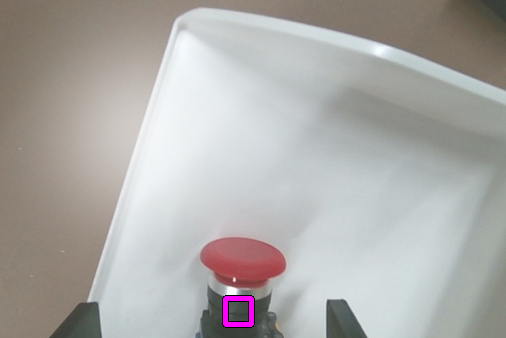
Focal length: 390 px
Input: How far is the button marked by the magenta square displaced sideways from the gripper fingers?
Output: 11 mm right
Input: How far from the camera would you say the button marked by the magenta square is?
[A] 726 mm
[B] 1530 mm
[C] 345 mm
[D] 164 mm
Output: [D]
